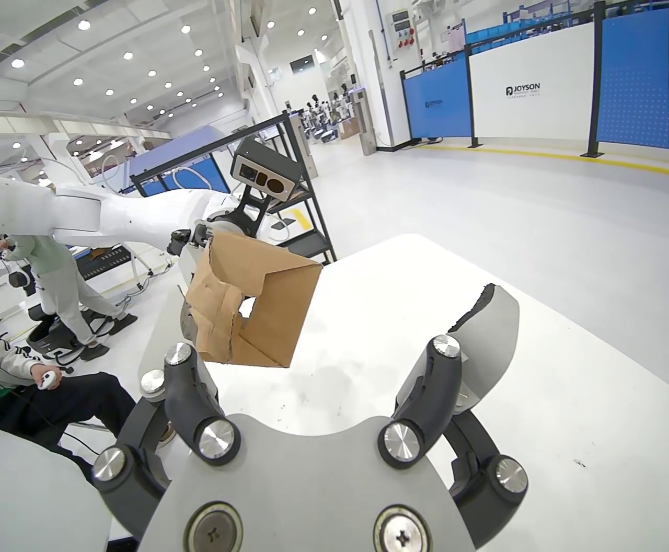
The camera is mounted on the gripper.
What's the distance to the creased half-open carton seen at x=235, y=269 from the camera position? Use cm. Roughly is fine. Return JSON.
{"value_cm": 17}
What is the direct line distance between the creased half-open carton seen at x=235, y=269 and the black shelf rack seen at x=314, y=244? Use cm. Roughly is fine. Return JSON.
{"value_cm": 127}
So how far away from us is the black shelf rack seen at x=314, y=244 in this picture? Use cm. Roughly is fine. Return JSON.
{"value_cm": 143}
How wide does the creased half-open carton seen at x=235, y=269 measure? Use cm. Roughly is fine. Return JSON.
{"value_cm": 8}
